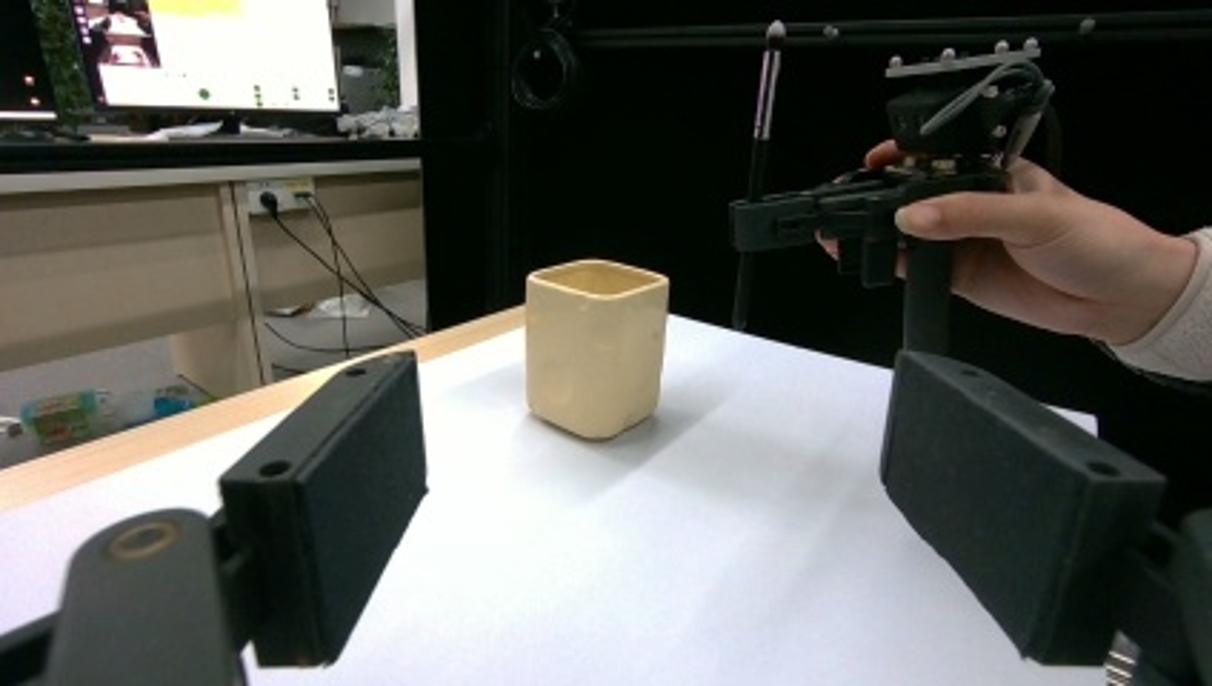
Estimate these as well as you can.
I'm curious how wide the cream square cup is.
9.6 centimeters

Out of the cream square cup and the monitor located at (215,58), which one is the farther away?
the monitor

